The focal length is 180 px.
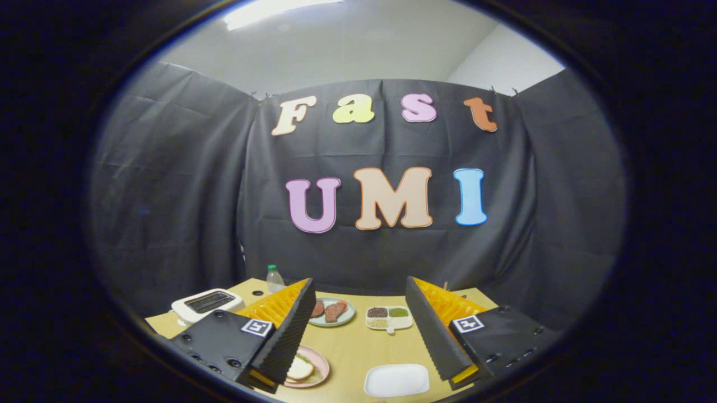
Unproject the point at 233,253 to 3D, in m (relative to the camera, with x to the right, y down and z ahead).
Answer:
(-0.785, 0.308, 0.874)

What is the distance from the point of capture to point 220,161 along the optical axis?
843mm

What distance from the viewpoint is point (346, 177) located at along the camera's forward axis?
0.927 m

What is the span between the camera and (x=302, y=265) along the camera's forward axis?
0.943 m

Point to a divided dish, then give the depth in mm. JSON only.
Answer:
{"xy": [389, 318], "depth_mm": 548}

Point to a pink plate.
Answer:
(320, 369)

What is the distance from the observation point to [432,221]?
2.822 feet

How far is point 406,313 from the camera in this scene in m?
0.571

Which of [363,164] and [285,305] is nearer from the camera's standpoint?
[285,305]

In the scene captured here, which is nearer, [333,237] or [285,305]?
[285,305]

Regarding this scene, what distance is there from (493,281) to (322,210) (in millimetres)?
1058

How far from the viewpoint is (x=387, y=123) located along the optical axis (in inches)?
35.77

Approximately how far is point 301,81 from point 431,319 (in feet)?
5.431

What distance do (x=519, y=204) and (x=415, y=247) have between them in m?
0.663

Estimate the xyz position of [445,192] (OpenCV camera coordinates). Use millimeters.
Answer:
(406, -94, 855)

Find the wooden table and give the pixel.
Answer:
[353,350]

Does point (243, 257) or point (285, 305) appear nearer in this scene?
point (285, 305)

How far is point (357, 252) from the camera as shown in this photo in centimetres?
91.4

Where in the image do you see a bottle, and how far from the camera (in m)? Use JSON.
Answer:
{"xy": [274, 278], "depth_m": 0.544}

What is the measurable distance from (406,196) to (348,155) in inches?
15.30

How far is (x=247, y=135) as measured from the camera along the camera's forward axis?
1.021 metres
